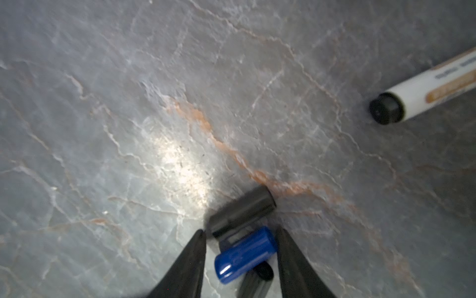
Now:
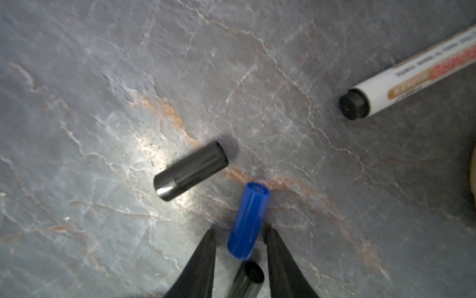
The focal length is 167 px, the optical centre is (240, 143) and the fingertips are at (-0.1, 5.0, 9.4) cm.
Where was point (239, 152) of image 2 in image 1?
[264, 155]
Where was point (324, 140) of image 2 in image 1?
[352, 145]
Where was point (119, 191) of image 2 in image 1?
[151, 190]
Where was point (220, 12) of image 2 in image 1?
[248, 20]
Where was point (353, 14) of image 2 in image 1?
[385, 16]
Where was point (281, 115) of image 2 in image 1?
[307, 119]
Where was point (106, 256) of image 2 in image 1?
[137, 249]
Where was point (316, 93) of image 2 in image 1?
[344, 97]
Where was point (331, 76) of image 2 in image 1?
[361, 80]
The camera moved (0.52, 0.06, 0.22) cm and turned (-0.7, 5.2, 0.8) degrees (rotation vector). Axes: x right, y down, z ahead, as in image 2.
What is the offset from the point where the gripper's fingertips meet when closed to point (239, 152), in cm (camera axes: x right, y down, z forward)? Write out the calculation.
In image 1: (264, 155)
Lens distortion: small
Without the rotation = (264, 155) rotated by (0.7, -5.2, -0.8) degrees = (249, 153)
Shift in x = 249 - 239 = 10 px
Pixels from centre = 249 - 240 = 9 px
Depth = (focal length · move right - pixels from centre · move ahead) / shift = (167 · 0.52 - 9 · 0.22) / 10 = (86.84 - 1.98) / 10 = 84.86 / 10 = 8.5 cm
Right of the camera = (x - centre x) · depth / focal length = (239 - 240) · 8.5 / 167 = -0.1 cm
Down from the camera = (y - centre y) · depth / focal length = (152 - 143) · 8.5 / 167 = 0.5 cm
From the fingertips = (right, down, depth) - fingertips = (-0.1, 0.5, 8.5) - (-0.1, 5.0, 9.4) = (0.0, -4.5, -0.9) cm
Between the fingers? no
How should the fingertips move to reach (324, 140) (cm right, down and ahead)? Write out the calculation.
In image 1: (352, 145)
Lens distortion: small
Without the rotation = (352, 145) rotated by (0.7, -5.2, -0.8) degrees = (331, 142)
Shift in x = 331 - 324 = 7 px, too small to triangulate
Depth by eye ≈ 8.7 cm
Right of the camera = (x - centre x) · depth / focal length = (324 - 240) · 8.7 / 167 = 4.4 cm
Down from the camera = (y - centre y) · depth / focal length = (140 - 143) · 8.7 / 167 = -0.2 cm
From the fingertips = (right, down, depth) - fingertips = (4.4, -0.2, 8.7) - (-0.1, 5.0, 9.4) = (4.5, -5.2, -0.7) cm
Between the fingers? no
